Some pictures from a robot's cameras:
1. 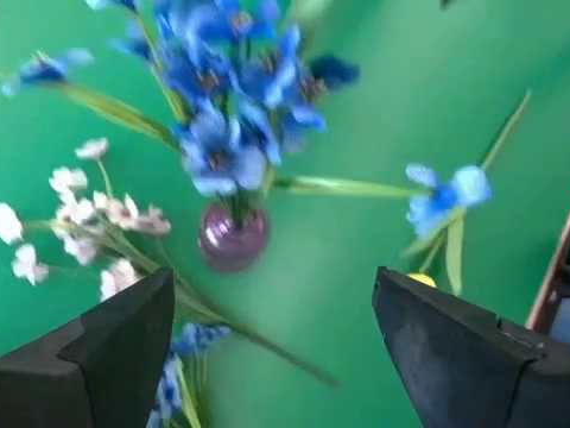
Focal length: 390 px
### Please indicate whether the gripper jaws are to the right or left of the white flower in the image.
Right.

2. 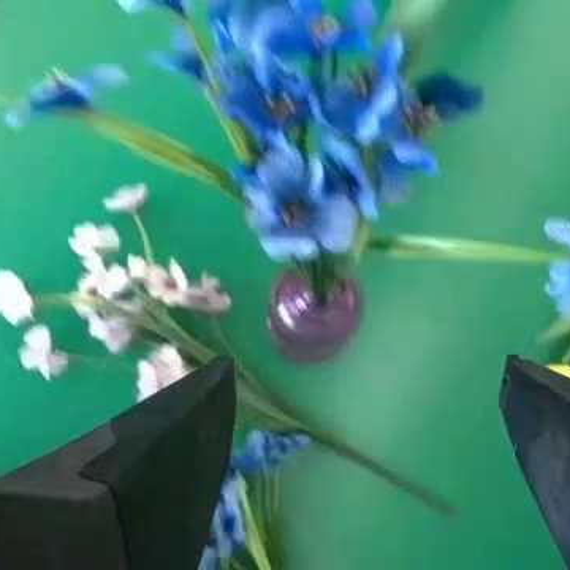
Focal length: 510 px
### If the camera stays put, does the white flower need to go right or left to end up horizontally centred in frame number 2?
Right.

